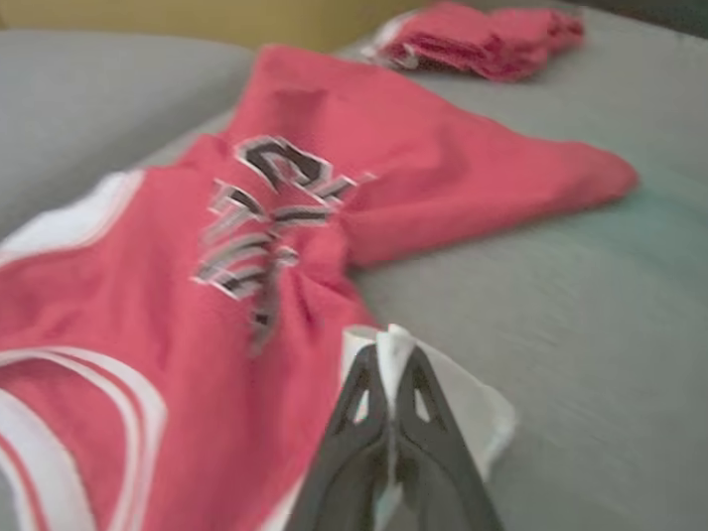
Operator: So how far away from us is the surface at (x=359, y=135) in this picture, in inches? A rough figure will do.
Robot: 13 inches.
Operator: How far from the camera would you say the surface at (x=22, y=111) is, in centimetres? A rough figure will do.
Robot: 61 centimetres.
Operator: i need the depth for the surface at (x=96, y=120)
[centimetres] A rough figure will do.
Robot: 60 centimetres.
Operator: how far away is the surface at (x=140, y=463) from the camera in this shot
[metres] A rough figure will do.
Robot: 0.19 metres.
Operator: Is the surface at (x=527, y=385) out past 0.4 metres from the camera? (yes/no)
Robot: No.
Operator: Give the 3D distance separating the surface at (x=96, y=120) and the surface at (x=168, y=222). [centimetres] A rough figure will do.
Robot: 37 centimetres.
